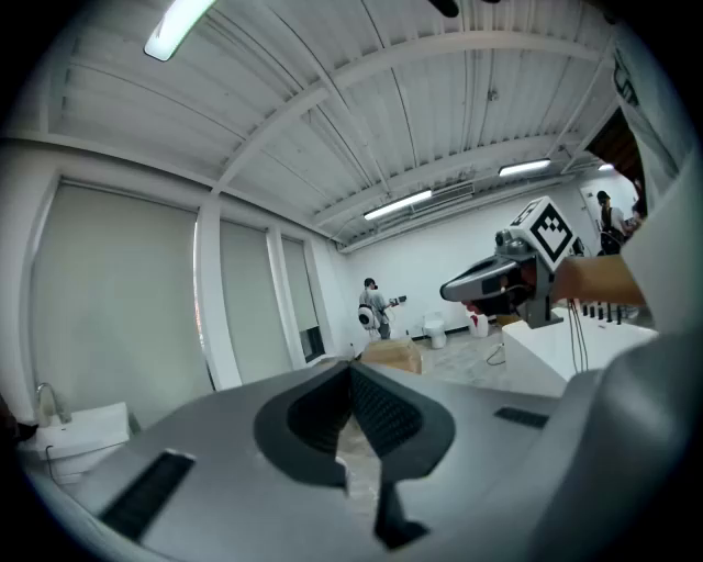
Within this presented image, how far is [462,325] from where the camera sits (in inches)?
116.75

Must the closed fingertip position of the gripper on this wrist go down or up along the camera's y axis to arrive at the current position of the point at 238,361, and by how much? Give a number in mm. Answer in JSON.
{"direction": "down", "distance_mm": 773}

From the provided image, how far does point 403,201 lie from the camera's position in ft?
7.70

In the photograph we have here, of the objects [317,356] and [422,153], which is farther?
[317,356]

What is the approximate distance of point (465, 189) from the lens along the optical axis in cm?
241.5

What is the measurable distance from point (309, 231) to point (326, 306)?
54.81 inches

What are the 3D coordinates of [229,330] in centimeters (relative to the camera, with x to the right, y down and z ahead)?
(-123.0, 50.5, 141.8)

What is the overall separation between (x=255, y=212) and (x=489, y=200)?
4.17 m

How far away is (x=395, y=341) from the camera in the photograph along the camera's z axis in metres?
1.74

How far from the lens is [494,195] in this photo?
2.51m

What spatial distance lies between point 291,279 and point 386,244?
227.8 centimetres

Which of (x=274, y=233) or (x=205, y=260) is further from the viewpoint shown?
(x=274, y=233)

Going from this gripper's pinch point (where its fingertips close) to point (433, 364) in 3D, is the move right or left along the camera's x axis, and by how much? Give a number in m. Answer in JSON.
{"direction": "right", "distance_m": 1.192}

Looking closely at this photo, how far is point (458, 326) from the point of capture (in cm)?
300.3

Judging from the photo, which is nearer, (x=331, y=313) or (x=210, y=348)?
(x=210, y=348)

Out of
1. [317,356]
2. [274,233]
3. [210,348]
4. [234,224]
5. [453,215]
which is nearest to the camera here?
[210,348]

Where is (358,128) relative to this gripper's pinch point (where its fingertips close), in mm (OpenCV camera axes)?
(60, -1426, 1072)

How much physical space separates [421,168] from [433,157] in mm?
226

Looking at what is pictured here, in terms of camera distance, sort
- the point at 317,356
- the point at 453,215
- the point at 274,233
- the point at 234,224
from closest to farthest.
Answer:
the point at 234,224 → the point at 274,233 → the point at 317,356 → the point at 453,215

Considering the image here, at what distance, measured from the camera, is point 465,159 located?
66.59 inches

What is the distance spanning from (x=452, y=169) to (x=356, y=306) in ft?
10.30

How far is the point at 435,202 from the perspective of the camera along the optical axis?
8.815 ft

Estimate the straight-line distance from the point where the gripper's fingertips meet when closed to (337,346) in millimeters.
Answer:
2800

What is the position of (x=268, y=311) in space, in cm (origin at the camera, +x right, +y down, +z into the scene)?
(-103.1, 37.9, 193.3)

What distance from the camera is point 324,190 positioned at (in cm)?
216.1

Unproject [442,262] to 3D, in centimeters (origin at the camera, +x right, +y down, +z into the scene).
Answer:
(190.8, -38.1, 321.4)

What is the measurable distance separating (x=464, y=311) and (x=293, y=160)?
3.80 m
